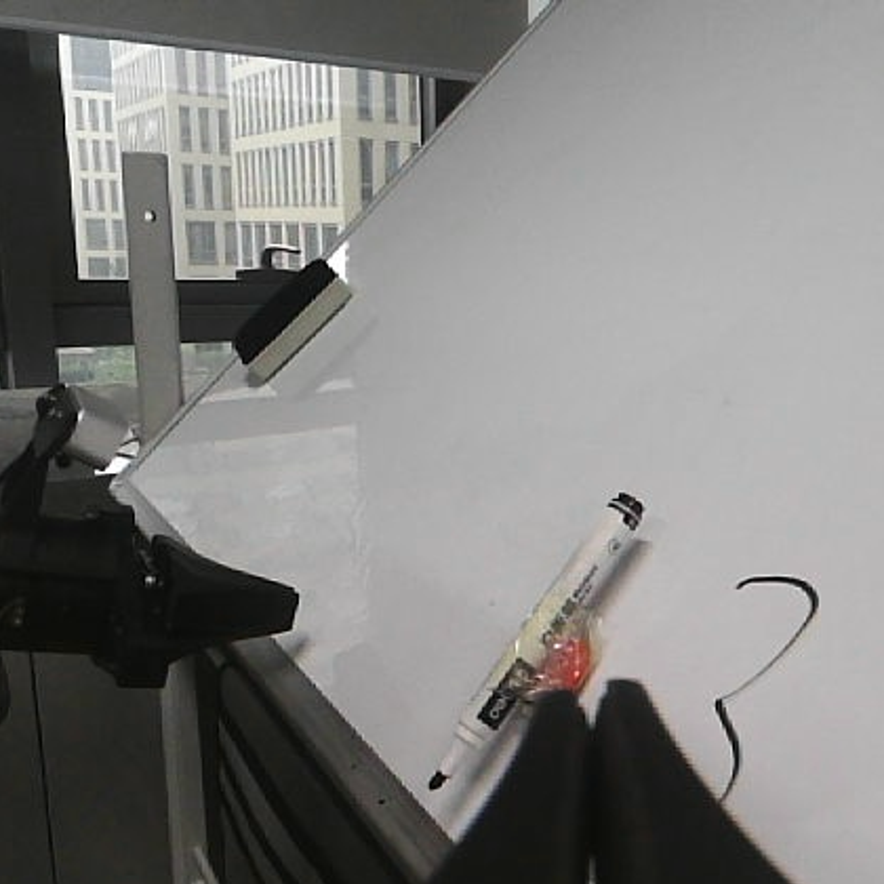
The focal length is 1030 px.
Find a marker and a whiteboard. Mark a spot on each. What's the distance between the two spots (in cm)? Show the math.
Marker: pixel (600, 548), depth: about 41.0 cm
Whiteboard: pixel (872, 285), depth: about 44.3 cm
Gap across the image: about 16.1 cm
Depth gap = 44.3 - 41.0 = 3.3 cm
Distance = sqrt(gap across the image^2 + depth gap^2) = sqrt(16.1^2 + 3.3^2) = 16.4 cm
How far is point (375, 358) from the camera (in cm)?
75.1
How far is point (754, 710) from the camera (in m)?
0.34
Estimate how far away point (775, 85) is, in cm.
61.3
